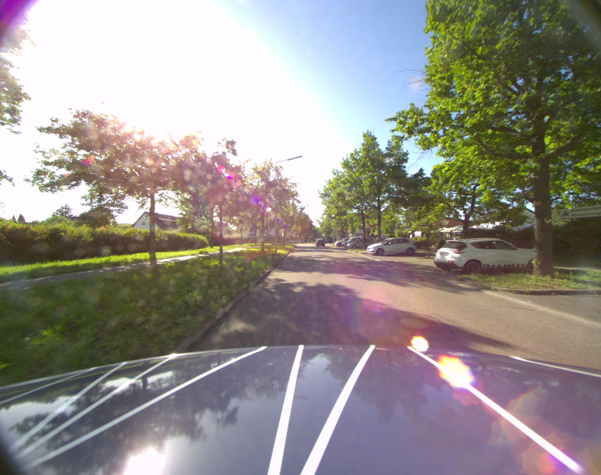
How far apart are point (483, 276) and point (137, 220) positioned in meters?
98.7

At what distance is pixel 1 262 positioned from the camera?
11.0 metres

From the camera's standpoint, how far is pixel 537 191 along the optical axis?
6975mm

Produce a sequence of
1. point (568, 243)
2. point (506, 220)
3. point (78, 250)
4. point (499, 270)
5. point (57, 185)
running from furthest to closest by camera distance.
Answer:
1. point (506, 220)
2. point (78, 250)
3. point (57, 185)
4. point (568, 243)
5. point (499, 270)

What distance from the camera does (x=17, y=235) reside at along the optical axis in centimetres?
1196

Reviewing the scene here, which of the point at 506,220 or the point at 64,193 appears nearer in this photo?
the point at 64,193

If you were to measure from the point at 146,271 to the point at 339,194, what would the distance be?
1819cm

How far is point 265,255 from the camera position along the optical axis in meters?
19.0

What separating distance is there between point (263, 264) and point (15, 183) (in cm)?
1863

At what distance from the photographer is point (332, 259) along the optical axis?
16299mm

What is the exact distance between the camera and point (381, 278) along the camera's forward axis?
8.87 m

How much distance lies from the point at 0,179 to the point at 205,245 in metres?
17.7

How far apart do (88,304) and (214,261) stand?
8.59 meters

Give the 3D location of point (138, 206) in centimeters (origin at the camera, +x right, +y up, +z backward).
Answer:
(-1406, 289, -1816)

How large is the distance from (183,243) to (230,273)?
19443 millimetres

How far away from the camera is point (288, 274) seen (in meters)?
10.1

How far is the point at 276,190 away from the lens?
18593mm

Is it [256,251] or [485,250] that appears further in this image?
[256,251]

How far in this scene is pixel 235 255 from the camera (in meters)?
17.3

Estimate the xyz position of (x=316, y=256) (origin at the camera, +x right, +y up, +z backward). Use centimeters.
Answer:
(134, -148, -1896)

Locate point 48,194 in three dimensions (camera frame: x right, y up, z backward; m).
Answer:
(-15.25, 2.74, -12.73)

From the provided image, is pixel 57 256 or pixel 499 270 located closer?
pixel 499 270

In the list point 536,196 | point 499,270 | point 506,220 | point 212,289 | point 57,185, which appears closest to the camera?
point 212,289
